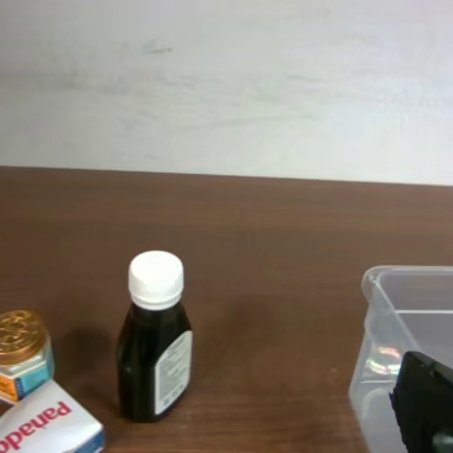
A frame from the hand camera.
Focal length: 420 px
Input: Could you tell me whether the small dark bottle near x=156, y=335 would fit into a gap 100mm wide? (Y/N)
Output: Y
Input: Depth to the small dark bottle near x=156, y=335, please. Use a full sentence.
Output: Looking through the camera, the small dark bottle near x=156, y=335 is about 235mm away.
